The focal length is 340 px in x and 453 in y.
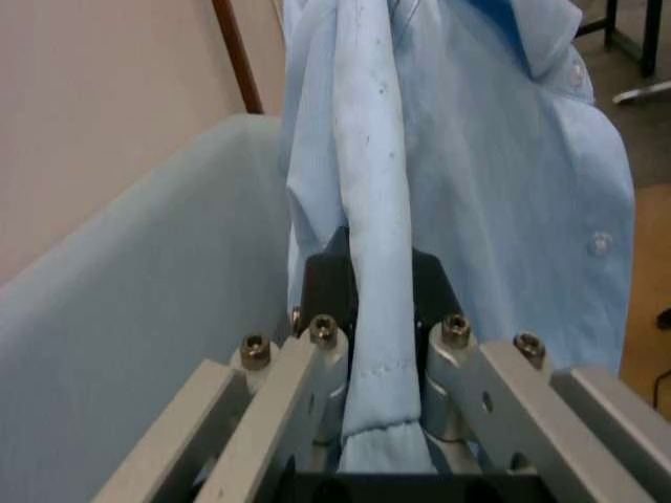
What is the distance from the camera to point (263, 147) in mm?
821

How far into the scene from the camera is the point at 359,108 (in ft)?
0.41

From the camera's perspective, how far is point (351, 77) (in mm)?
129

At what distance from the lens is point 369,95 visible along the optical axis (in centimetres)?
12.6

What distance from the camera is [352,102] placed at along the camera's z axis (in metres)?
0.13
